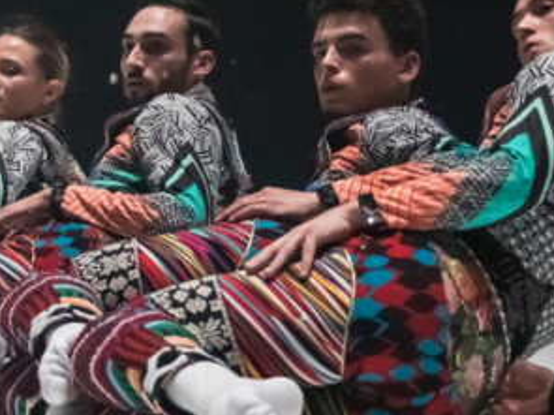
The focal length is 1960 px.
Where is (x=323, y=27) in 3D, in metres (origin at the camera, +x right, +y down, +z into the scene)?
(0.10, -0.37, 4.10)

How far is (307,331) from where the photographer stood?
3.57 metres

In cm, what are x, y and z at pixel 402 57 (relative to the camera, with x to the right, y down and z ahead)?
(26, -31, 407)

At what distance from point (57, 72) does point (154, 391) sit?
1759mm

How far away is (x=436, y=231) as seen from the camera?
3.71 meters

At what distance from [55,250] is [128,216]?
8.5 inches

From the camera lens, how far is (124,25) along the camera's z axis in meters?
8.65

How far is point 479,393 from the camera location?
3783 millimetres

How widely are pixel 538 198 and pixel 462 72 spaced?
4.64 m

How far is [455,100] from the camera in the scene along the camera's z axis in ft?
27.4

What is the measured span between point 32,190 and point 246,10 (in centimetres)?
385

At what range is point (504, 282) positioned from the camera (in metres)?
3.81

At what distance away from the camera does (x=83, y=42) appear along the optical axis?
8.66m

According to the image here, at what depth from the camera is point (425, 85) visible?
8.43 metres

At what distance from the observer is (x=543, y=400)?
456cm

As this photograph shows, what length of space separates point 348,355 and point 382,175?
36cm

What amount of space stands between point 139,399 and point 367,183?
24.4 inches

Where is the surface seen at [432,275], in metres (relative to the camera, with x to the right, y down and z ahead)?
(0.28, 0.12, 3.64)
